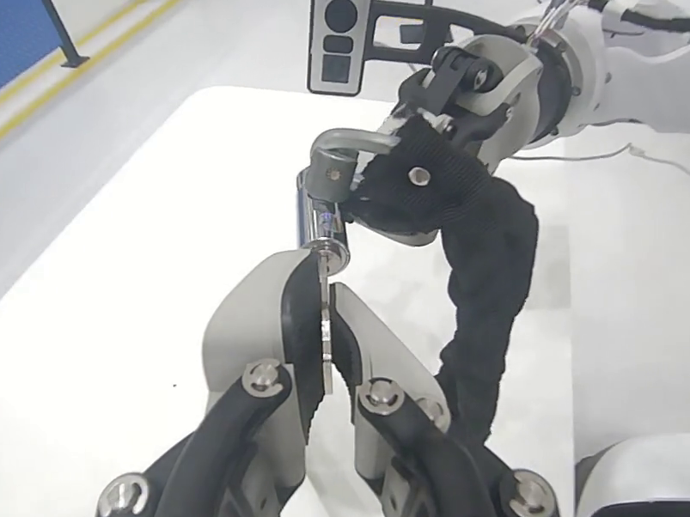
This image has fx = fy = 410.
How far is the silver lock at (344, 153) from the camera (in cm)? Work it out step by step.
Real size ≈ 3.0 cm
Edge pixels: (307, 194), (366, 130)
Size in pixels = √((366 - 307)² + (194 - 130)²) = 87 px
Distance from the camera = focal length · real size / size in pixels = 410 · 3.0 / 87 = 14.1 cm
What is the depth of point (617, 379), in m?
1.15
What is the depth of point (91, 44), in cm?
274.0
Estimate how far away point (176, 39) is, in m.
2.69
